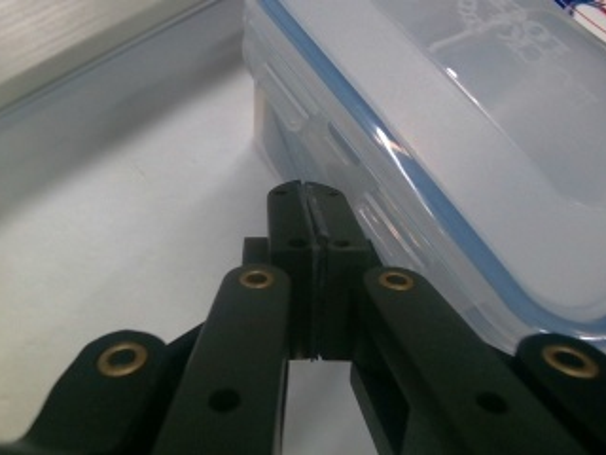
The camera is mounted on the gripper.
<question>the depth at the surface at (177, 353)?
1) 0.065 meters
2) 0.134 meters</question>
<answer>1)</answer>
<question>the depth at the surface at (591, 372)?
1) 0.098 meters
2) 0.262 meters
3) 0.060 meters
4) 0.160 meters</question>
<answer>3)</answer>
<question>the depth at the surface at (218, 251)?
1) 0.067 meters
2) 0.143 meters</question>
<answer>2)</answer>
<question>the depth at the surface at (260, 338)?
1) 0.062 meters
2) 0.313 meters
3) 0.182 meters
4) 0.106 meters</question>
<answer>1)</answer>
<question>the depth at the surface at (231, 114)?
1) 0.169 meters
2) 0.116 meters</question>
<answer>1)</answer>
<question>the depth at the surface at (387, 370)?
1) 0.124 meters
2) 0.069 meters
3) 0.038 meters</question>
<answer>2)</answer>
